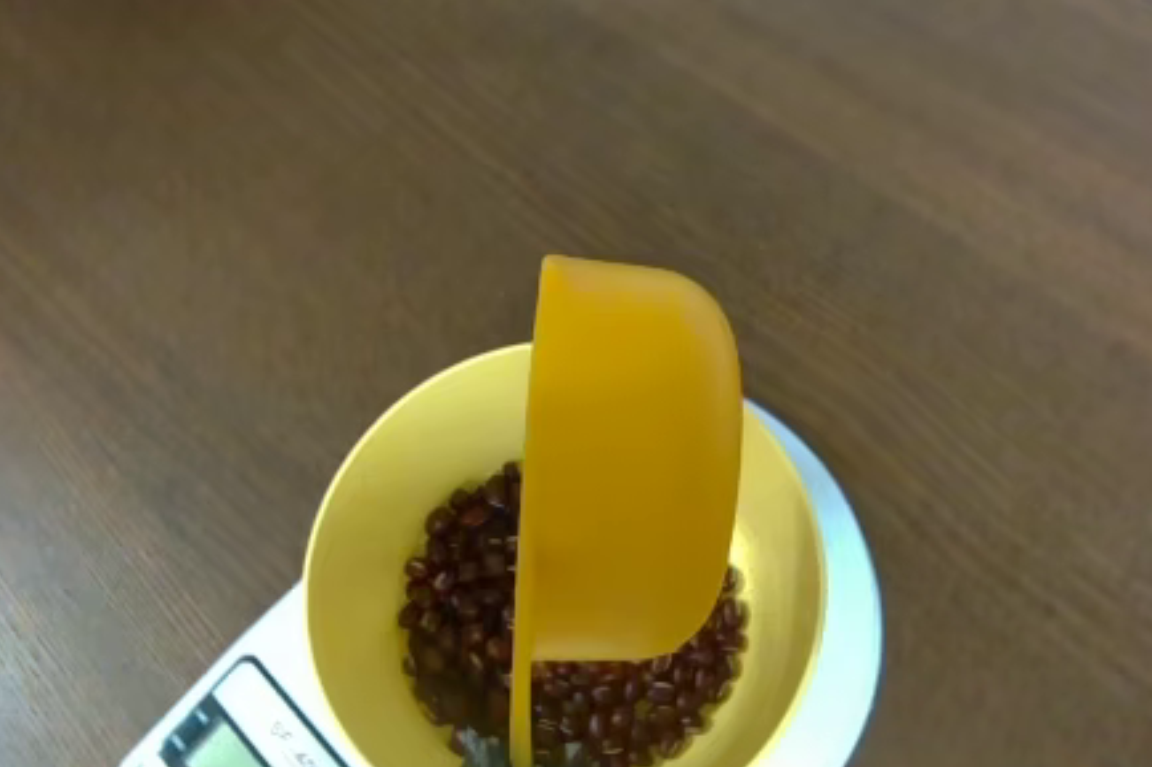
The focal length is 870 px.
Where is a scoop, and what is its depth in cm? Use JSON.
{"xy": [633, 436], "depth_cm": 11.5}
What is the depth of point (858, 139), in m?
0.338
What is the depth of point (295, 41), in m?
0.401
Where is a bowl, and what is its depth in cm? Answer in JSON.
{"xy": [436, 444], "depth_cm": 23.2}
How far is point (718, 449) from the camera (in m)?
0.117
